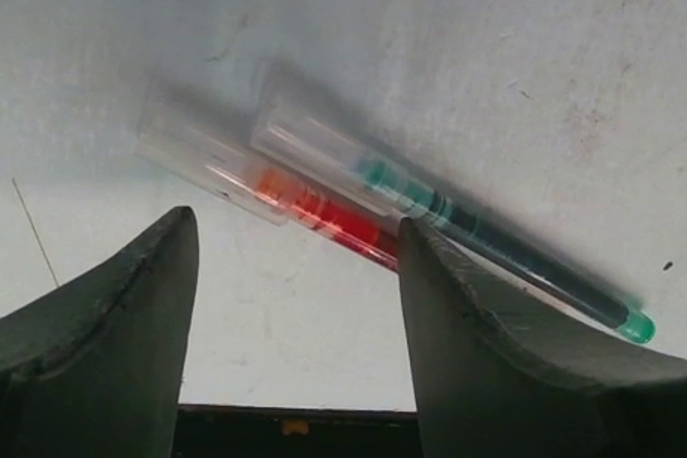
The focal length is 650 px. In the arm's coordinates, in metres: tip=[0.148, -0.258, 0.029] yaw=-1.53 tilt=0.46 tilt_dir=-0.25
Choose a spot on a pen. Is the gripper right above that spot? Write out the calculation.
Pen: at (223, 166)
Going straight down, the gripper lands at: (284, 200)
Gap right in the image ≈ -0.015 m
Gap up in the image ≈ 0.008 m
Image right, in the arm's axes = (cos(yaw), sin(yaw)) = (cos(-1.53), sin(-1.53)) = (0.041, -0.999)
Image up, in the arm's axes = (-sin(yaw), cos(yaw)) = (0.999, 0.041)
Move = gap right · image right + gap up · image up = -0.015 · (0.041, -0.999) + 0.008 · (0.999, 0.041) = (0.007, 0.015) m
Target = tip + move = (0.148, -0.258) + (0.007, 0.015) = (0.155, -0.243) m
Length of the move = √(0.007² + 0.015²) = 0.017 m
Lined up (within 0.02 m)? 0.017 < 0.02, so yes
